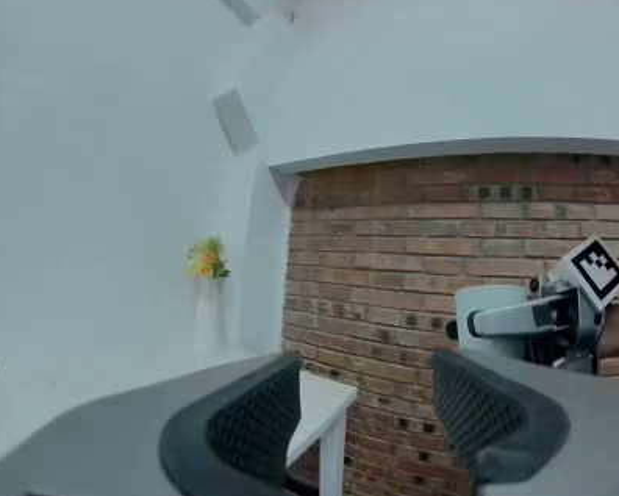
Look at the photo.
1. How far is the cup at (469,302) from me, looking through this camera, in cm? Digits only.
19.5
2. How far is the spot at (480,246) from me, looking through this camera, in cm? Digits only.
56.7
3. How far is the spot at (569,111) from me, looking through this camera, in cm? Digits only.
33.0
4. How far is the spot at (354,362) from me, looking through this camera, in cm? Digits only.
74.9
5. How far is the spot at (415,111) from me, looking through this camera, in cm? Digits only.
58.6
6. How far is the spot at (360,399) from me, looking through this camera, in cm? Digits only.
71.9
